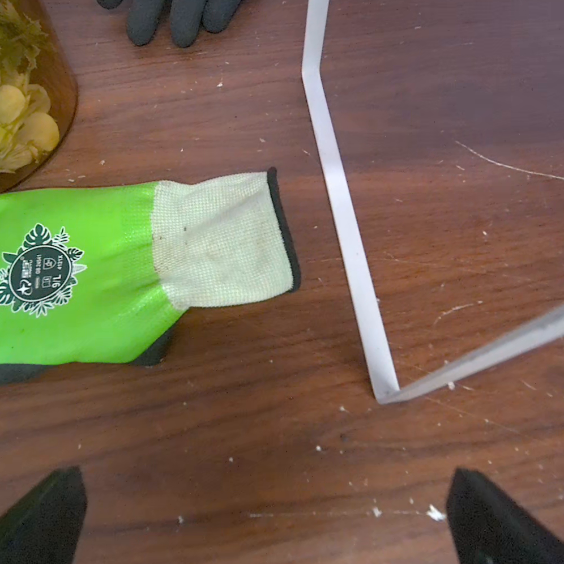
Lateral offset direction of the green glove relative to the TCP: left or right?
Left.
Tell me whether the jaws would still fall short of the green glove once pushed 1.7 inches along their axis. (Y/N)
Y.
